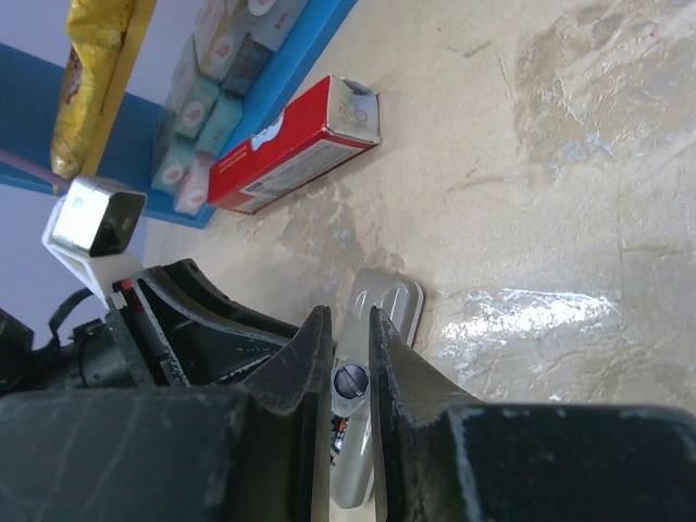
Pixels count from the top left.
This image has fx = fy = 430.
[INFO] width of the red box in scene: 5.0 cm
[INFO] the red box z distance from camera: 26.4 cm
